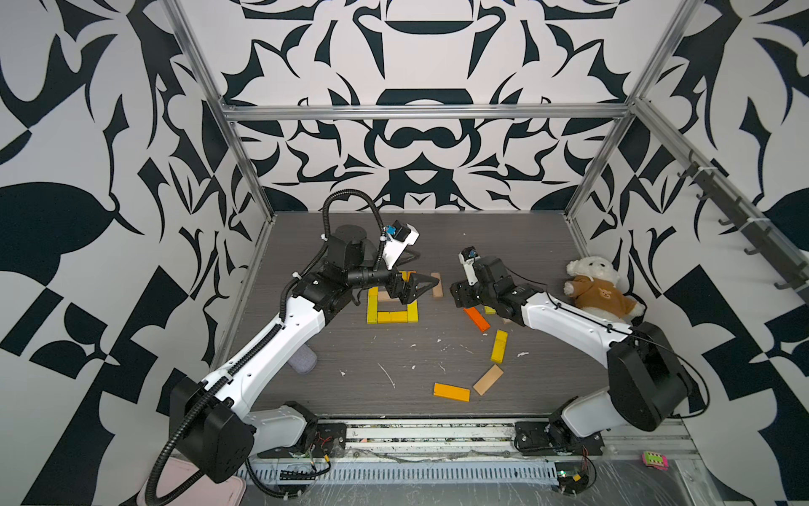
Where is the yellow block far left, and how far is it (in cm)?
(372, 311), 96.1 cm
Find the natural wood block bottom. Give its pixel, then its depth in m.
(489, 379), 0.839 m
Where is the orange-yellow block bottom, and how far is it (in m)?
(450, 392), 0.820 m
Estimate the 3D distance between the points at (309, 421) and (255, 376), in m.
0.281
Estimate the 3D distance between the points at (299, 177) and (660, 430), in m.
1.135
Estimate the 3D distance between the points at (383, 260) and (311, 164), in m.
0.630
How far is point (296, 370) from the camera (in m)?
0.840
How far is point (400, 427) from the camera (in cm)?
78.3
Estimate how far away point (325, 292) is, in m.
0.537
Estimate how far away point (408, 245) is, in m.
0.617
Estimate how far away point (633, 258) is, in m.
0.951
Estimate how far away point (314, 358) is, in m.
0.859
